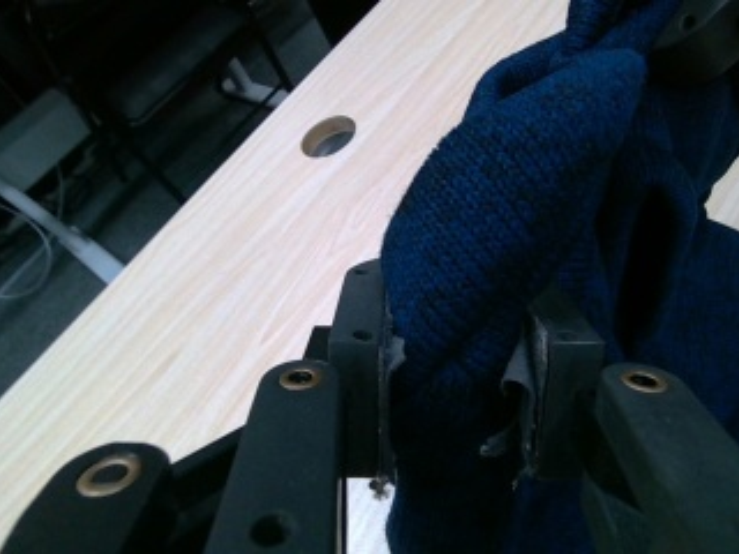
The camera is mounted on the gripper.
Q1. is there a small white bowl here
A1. no

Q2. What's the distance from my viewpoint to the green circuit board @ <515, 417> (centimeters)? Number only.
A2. not found

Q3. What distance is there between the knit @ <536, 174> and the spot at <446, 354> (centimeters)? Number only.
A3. 3.2

